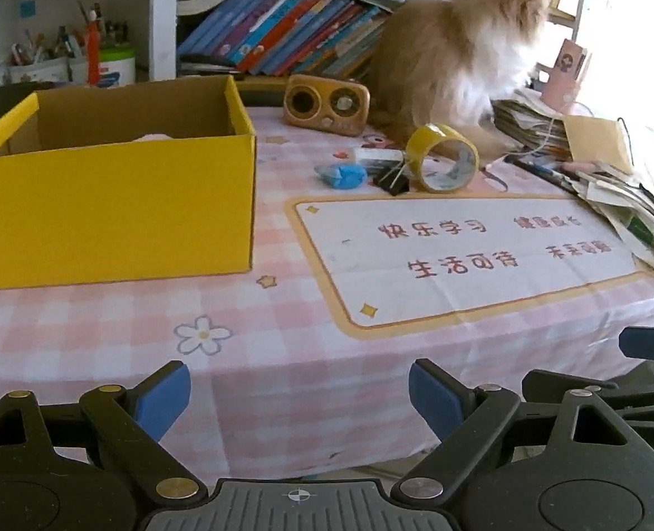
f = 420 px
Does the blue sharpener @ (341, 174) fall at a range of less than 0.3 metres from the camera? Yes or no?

No

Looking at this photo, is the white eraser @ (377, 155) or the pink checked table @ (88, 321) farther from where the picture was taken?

white eraser

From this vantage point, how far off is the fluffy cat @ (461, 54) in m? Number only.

0.603

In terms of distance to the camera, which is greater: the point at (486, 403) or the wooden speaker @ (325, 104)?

wooden speaker @ (325, 104)

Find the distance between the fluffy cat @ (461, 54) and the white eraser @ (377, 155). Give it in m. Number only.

0.279

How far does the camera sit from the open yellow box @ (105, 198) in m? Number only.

0.257

